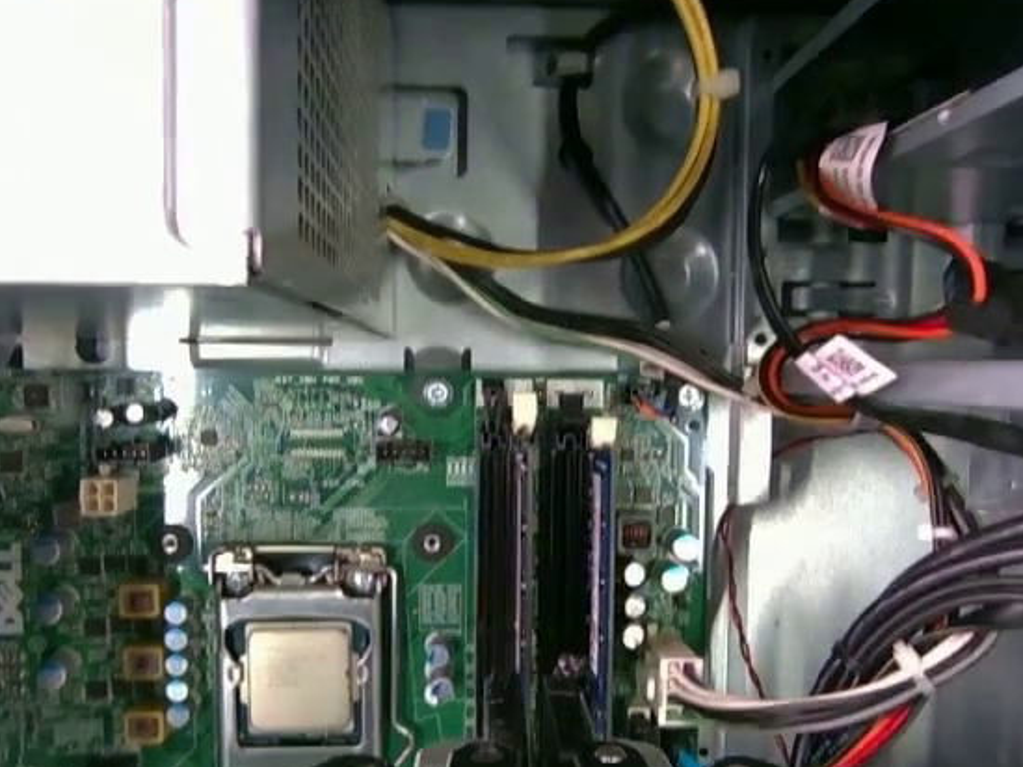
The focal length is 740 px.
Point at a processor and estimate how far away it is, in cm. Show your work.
Position in the image: (304, 678)
Opposite edges: (297, 622), (297, 738)
Apparent size = 738 − 622 = 116 px
Physical size ≈ 3.5 cm
Distance from the camera = focal length × physical size / apparent size = 740 × 3.5 / 116 = 22.3 cm
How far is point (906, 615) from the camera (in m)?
0.171
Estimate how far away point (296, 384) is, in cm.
21.1
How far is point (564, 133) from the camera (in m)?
0.219
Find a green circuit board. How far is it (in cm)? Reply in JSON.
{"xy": [436, 444], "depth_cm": 21.4}
